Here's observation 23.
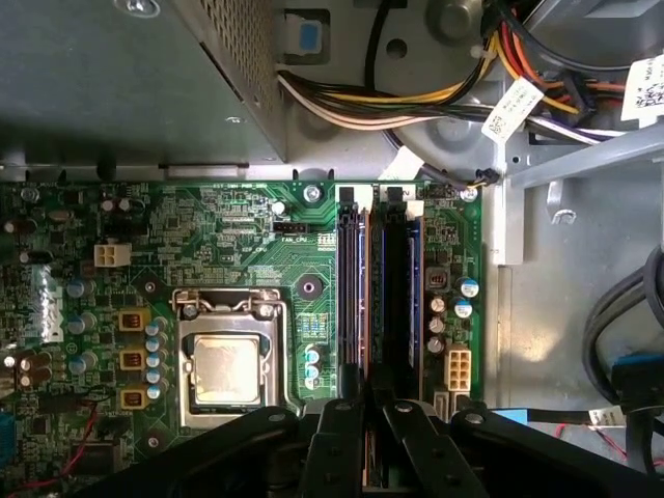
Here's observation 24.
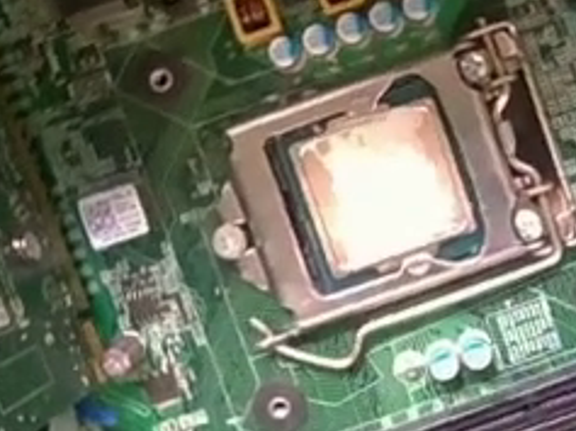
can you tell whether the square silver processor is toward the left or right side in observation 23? left
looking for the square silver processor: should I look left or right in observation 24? right
